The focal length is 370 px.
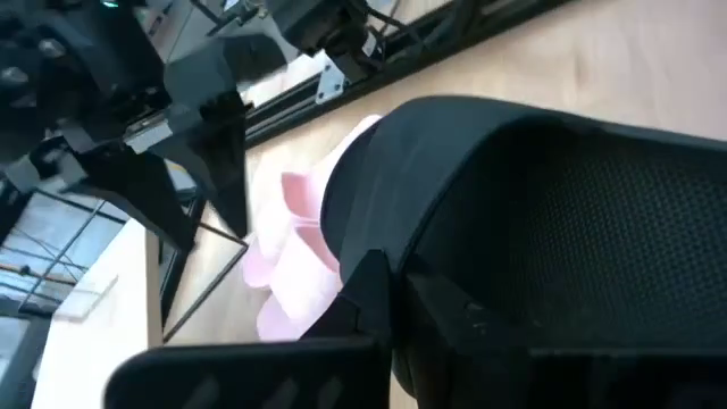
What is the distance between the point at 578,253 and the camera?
0.423ft

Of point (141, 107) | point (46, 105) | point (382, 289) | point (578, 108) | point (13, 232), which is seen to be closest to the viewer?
point (382, 289)

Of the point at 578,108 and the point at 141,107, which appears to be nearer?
the point at 141,107

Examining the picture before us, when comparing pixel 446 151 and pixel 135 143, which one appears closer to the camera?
pixel 446 151

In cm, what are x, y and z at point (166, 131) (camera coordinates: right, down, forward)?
(-10.5, -4.0, 19.2)

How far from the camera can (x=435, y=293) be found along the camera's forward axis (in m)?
0.078

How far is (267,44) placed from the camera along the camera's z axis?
18.9 centimetres

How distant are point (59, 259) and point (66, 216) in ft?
1.293

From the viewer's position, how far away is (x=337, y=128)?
51.5cm

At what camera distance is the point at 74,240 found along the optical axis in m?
2.696

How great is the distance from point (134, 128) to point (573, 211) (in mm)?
216

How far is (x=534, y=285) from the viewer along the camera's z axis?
0.438 feet

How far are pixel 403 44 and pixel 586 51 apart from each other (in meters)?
0.217

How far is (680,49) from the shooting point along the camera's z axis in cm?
27.6

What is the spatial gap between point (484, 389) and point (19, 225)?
3.204 m

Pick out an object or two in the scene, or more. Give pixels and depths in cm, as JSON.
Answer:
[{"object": "arched strap", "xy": [456, 148], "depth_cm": 9.6}]

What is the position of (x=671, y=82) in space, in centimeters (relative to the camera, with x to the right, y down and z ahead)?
(22.6, -9.3, 26.9)

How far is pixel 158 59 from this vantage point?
20.5 cm
